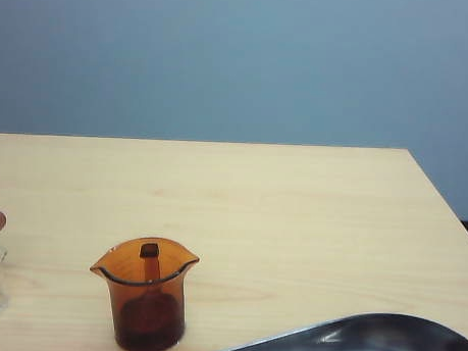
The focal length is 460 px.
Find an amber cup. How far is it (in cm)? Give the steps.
Location: (144, 270)
Edge pixels: (135, 239), (173, 344)
Size in the image = sqrt((173 - 135)^2 + (344 - 239)^2) = 112 px
Real size ≈ 8.0 cm
Depth = focal length * real size / size in the image = 460 * 8.0 / 112 = 32.9 cm
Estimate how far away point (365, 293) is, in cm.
39.5
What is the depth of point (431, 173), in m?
1.975
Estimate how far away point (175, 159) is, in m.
0.660
